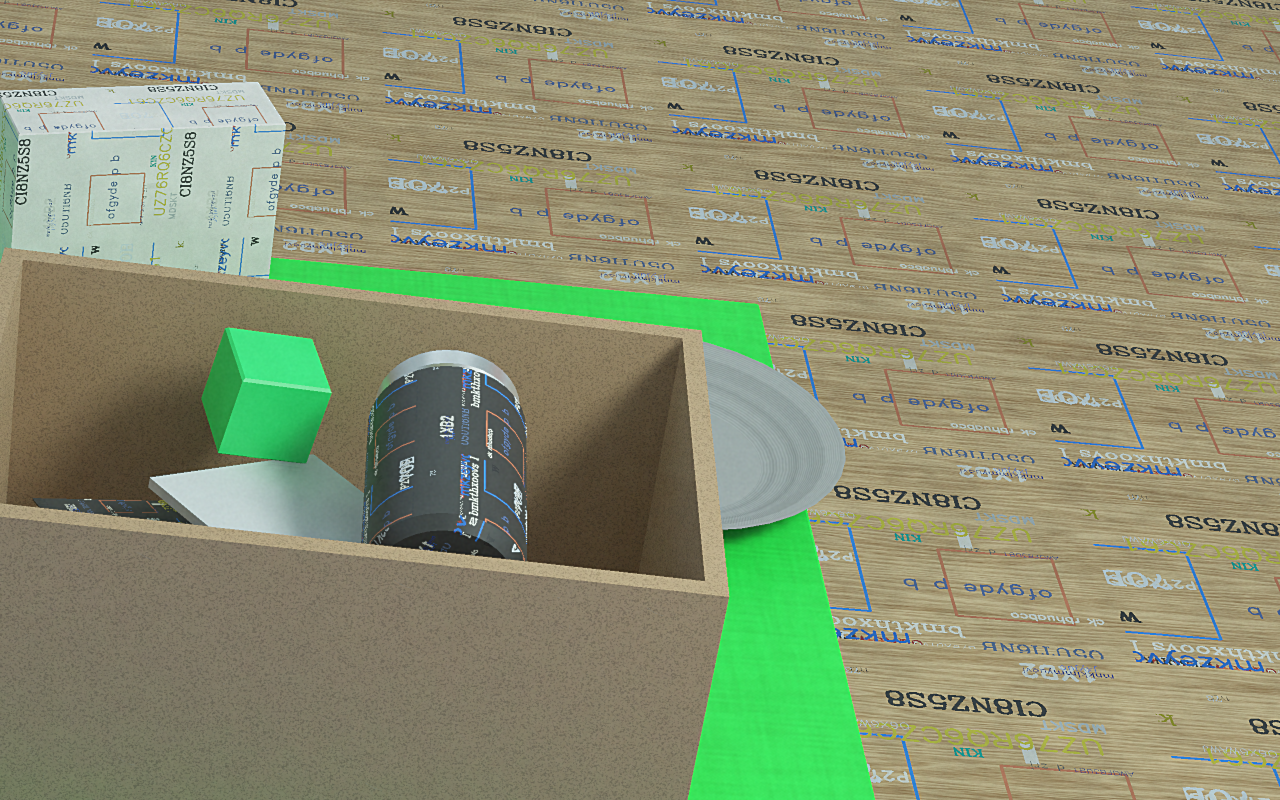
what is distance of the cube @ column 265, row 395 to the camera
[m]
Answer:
~1.7 meters
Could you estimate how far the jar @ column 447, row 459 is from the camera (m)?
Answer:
~1.6 meters
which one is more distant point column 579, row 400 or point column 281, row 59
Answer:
point column 281, row 59
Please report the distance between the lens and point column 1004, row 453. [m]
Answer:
~3.5 meters
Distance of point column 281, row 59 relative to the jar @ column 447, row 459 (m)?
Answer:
~2.5 meters
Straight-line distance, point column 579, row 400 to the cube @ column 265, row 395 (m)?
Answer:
~0.2 meters
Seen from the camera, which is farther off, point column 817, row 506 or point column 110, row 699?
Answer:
point column 817, row 506
